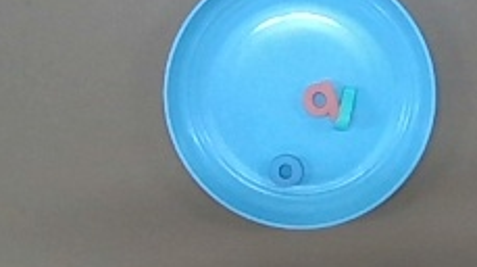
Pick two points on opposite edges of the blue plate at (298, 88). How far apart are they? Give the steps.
Physical span: about 19.8 cm
Edge pixels: (165, 94), (436, 94)
Span in the image = 436 - 165 = 271 px
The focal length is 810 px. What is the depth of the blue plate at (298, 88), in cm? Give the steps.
Depth = focal length * physical span / span in the image = 810 * 19.8 / 271 = 59.2 cm
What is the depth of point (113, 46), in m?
0.60
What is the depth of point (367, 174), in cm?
60.9
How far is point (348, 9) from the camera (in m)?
0.59
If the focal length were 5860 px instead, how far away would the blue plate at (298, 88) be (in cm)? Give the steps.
Depth = focal length * physical span / span in the image = 5860 * 19.8 / 271 = 428.1 cm
